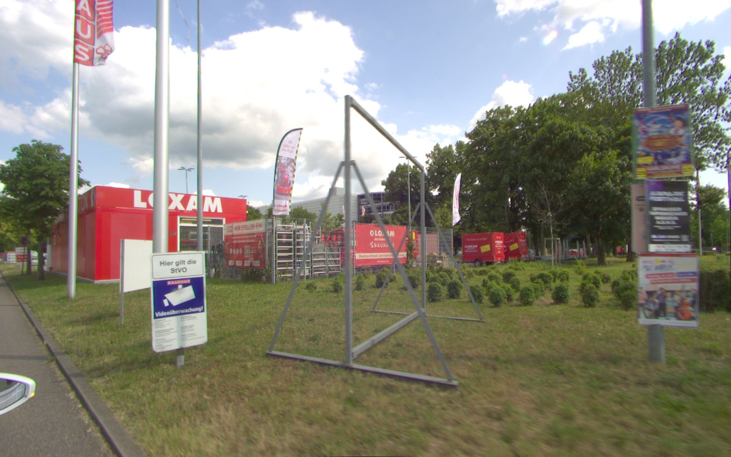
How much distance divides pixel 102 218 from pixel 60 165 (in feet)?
20.5

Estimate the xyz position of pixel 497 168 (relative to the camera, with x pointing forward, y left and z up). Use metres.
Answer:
(52.45, -18.42, 9.09)

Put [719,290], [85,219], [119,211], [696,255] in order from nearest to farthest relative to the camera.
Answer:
[696,255]
[719,290]
[119,211]
[85,219]

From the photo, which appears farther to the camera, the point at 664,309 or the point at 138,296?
the point at 138,296

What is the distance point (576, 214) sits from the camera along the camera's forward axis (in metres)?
27.3

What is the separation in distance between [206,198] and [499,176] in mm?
44714

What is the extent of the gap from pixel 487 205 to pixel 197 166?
55.4m

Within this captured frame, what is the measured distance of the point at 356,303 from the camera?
10.4 m

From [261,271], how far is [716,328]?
12.1 metres

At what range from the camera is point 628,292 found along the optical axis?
337 inches

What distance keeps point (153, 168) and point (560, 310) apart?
8.12 metres

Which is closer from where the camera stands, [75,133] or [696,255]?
[696,255]

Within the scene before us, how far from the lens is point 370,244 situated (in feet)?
53.8

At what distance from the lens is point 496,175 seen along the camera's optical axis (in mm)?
50845

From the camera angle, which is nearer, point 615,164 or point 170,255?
point 170,255

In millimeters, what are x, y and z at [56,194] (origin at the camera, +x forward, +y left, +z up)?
(17528, 14504, 1873)

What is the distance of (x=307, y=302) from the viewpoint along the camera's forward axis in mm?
10012

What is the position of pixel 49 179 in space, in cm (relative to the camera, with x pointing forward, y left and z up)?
(1735, 1469, 250)

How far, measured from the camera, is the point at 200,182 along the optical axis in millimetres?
15354

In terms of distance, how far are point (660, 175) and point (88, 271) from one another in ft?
60.0

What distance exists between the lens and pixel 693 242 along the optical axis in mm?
4440

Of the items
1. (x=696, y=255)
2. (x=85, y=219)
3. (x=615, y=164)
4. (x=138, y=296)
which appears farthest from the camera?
(x=615, y=164)

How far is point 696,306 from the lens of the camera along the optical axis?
14.2 feet
